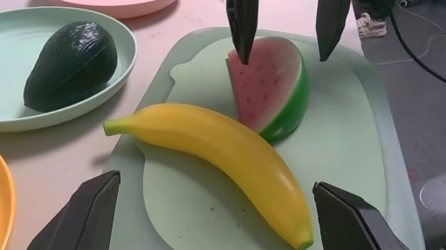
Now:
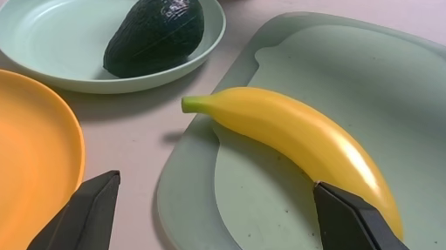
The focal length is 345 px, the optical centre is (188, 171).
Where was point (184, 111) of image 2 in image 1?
[107, 134]
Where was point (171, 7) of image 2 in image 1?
[81, 41]
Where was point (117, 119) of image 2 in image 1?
[45, 152]
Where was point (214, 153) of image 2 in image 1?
[141, 169]
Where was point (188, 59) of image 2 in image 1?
[107, 85]
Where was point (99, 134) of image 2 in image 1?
[30, 169]
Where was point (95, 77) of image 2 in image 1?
[18, 115]
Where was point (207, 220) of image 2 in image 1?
[141, 231]
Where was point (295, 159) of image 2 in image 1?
[213, 161]
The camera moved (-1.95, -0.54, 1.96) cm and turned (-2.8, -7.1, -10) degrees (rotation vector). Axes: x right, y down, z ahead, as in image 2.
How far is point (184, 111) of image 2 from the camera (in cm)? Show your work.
Same point in image 1: (107, 134)
Lens distortion: small
Corrected for the turn = (107, 134) rotated by (2.8, 7.1, 10) degrees = (159, 108)
Parallax in x = 159 - 184 = -25 px
Pixels from centre = 159 - 188 = -29 px
Depth = (focal length * move right - pixels from centre * move ahead) / parallax = (345 * (-1.95) - (-29) * 1.96) / (-25) = (-672.75 - (-56.84)) / (-25) = -615.91 / (-25) = 24.6 cm
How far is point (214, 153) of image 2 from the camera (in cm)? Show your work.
Same point in image 1: (141, 169)
Lens distortion: small
Corrected for the turn = (141, 169) rotated by (2.8, 7.1, 10) degrees = (186, 148)
Parallax in x = 186 - 214 = -28 px
Pixels from centre = 186 - 188 = -2 px
Depth = (focal length * move right - pixels from centre * move ahead) / parallax = (345 * (-1.95) - (-2) * 1.96) / (-28) = (-672.75 - (-3.92)) / (-28) = -668.83 / (-28) = 23.9 cm
